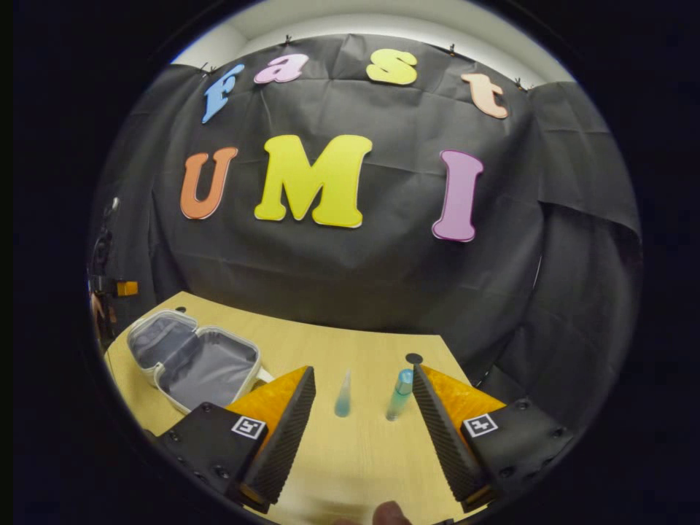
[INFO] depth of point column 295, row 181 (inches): 28.2
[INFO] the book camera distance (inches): book not visible
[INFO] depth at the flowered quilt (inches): can't see any flowered quilt
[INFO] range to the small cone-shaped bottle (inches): 15.3
